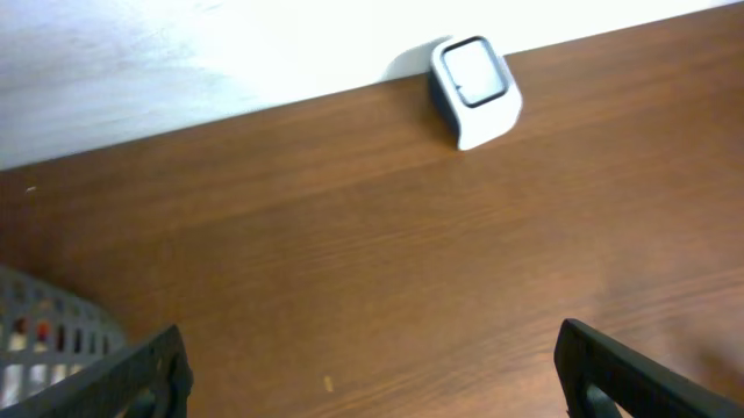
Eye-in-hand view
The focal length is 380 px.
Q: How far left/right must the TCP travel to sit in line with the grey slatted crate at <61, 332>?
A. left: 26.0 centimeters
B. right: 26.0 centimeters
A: A. left: 26.0 centimeters
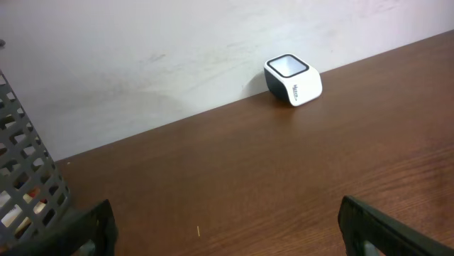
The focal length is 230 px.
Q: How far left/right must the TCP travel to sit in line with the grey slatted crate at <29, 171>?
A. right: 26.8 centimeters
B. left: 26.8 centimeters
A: B. left: 26.8 centimeters
